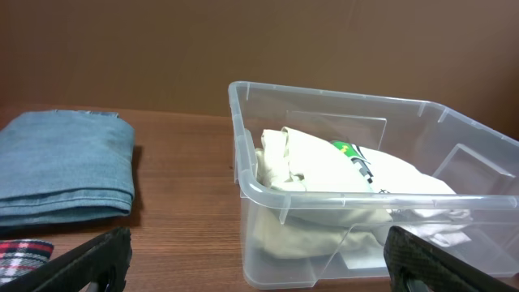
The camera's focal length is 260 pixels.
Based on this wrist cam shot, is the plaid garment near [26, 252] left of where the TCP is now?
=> yes
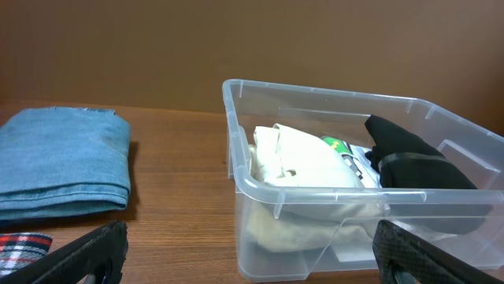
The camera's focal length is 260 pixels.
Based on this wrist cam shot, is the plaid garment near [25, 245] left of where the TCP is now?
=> yes
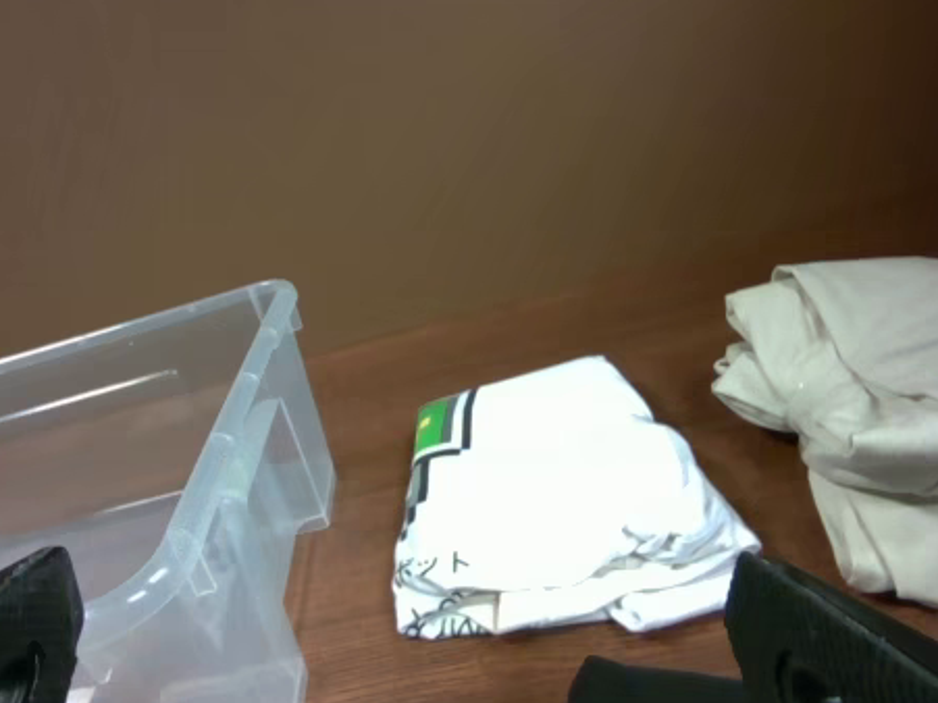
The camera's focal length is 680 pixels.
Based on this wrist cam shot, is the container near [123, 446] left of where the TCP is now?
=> yes
